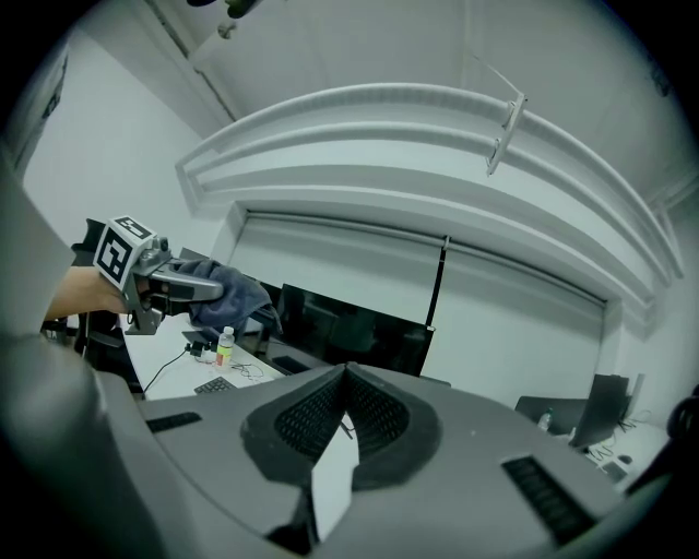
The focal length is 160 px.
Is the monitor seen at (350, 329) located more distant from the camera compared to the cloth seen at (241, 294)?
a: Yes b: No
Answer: a
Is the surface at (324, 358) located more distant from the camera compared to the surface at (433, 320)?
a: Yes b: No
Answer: b
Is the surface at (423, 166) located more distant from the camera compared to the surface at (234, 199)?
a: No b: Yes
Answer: a
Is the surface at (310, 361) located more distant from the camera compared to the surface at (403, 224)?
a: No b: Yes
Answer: a
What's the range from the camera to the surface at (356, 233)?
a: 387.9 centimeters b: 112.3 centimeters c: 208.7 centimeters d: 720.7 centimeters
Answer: b
